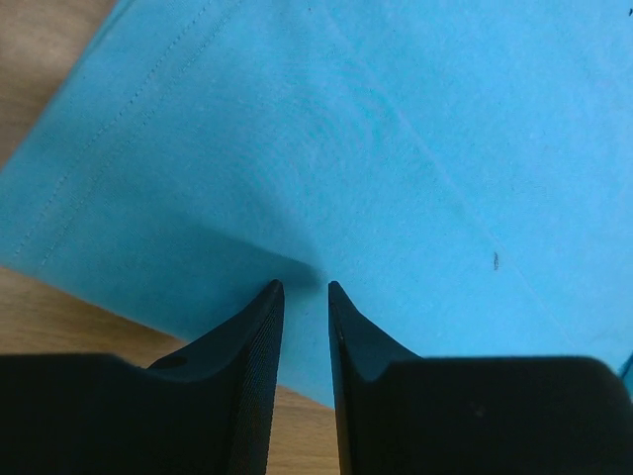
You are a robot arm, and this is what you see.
Should the end effector go left or right so it's aligned with the turquoise cloth at (427, 155)?

Pretty sure it's right.

